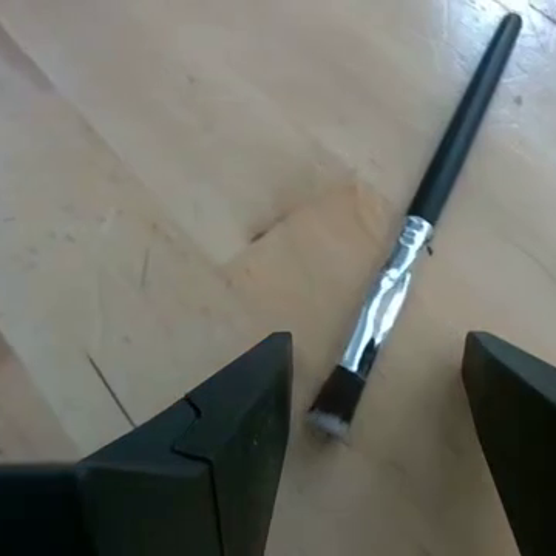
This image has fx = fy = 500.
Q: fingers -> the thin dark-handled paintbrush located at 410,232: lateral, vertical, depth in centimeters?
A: Shift 0.4 cm to the right, 2.4 cm up and 1.5 cm forward.
